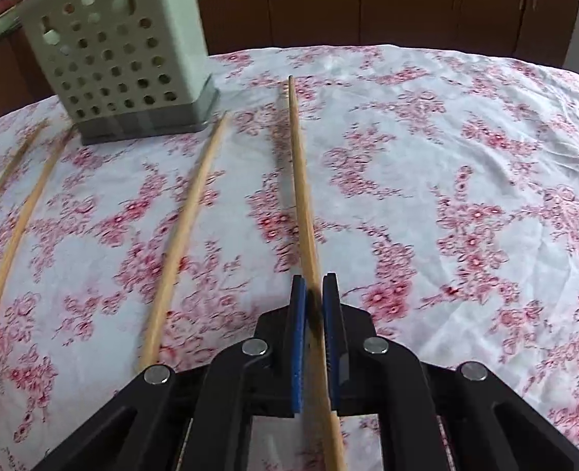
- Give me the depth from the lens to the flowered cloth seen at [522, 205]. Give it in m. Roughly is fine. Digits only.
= 0.15
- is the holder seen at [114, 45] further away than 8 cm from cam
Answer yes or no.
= yes
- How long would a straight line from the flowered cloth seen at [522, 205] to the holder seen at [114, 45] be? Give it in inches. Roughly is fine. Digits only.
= 11
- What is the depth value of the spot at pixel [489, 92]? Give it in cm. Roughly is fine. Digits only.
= 22
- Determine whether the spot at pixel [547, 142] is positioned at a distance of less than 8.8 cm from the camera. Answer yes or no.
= no
